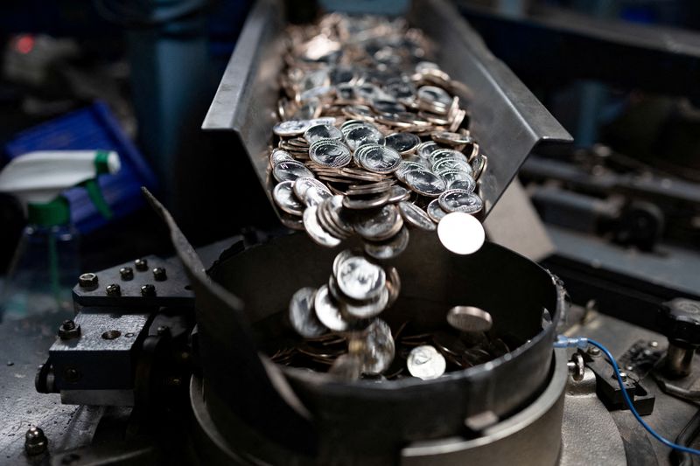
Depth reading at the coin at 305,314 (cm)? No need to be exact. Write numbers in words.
Forty-eight centimetres
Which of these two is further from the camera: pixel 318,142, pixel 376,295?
Pixel 318,142
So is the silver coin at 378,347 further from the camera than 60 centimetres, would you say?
No
